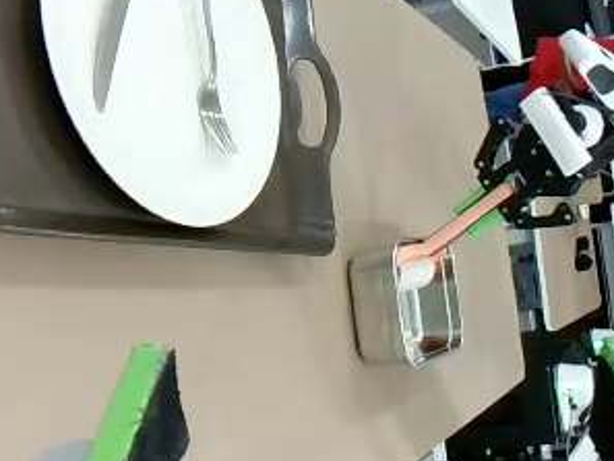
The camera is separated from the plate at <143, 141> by 472mm.
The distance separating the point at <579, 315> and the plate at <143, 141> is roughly 2396mm.
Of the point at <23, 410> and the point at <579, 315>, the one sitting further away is the point at <579, 315>.
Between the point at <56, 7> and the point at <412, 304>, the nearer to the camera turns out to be the point at <56, 7>.
